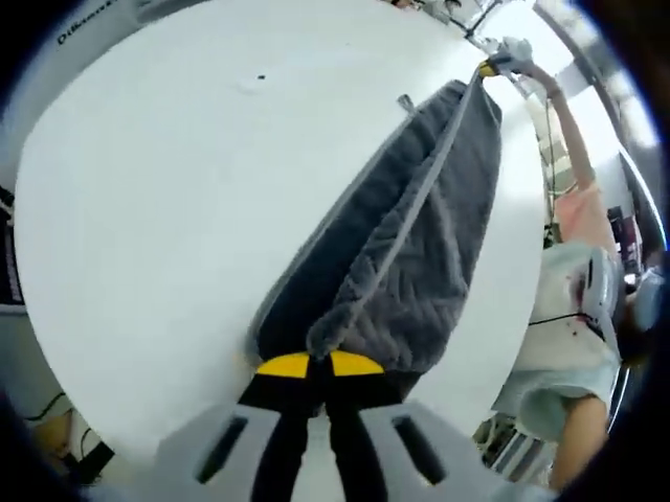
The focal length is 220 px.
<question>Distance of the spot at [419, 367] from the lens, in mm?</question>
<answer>Depth: 174 mm.</answer>
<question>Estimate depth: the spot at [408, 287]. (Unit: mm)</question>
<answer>That's 180 mm.</answer>
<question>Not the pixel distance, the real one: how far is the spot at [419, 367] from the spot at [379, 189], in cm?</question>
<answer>Around 17.4 cm, point to point.</answer>
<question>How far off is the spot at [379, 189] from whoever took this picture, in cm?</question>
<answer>It's 20.1 cm away.</answer>
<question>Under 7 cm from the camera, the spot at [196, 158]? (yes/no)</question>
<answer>no</answer>
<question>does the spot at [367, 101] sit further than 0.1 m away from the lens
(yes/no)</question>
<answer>yes</answer>
